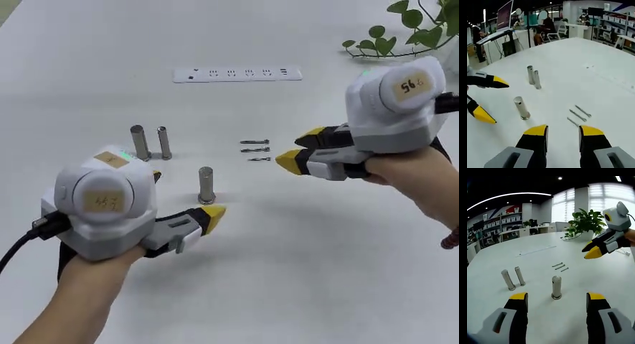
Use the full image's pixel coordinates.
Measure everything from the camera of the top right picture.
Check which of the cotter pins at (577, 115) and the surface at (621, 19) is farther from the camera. the surface at (621, 19)
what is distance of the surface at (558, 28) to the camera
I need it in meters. around 2.208 m
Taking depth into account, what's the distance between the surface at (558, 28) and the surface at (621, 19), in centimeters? around 370.2 cm
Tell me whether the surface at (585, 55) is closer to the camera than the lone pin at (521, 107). no
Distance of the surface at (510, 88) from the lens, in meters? around 0.319 m
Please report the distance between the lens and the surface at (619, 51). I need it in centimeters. around 64.1 cm
